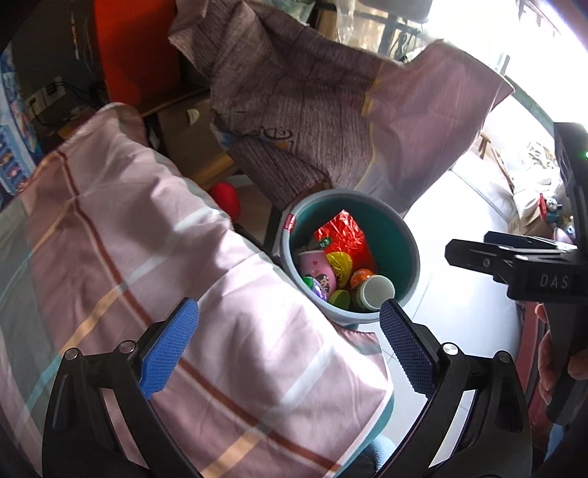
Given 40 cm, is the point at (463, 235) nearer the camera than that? No.
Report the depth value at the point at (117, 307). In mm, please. 184 mm.
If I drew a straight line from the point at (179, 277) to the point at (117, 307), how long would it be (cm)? 8.5 cm.
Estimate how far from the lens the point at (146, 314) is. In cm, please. 18.7 cm.
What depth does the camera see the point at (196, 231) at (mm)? 228 mm.
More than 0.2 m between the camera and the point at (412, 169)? Yes.
